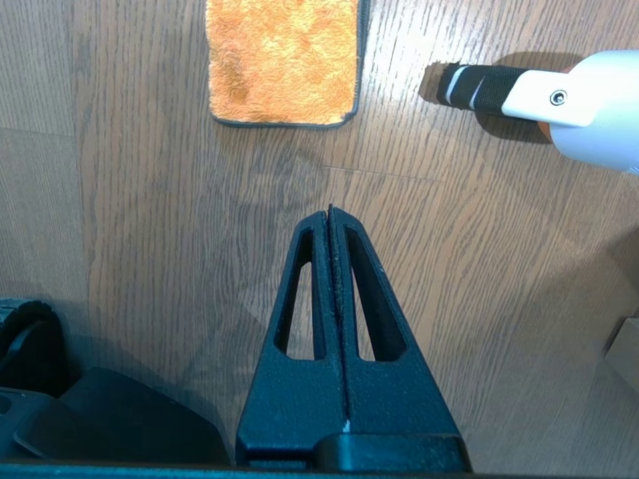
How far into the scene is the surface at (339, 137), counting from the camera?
About 42.1 centimeters from the camera.

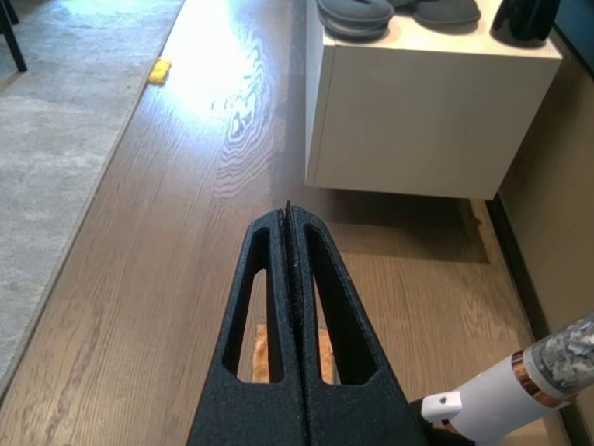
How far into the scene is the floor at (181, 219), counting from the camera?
About 107.2 centimeters from the camera.

